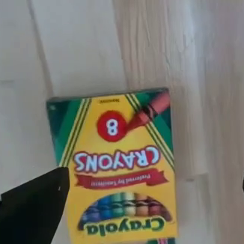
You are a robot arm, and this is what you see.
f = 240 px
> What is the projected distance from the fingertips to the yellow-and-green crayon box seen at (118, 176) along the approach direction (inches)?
About 1.3 inches.
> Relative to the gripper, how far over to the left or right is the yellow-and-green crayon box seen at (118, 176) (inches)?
Left 0.8 inches.
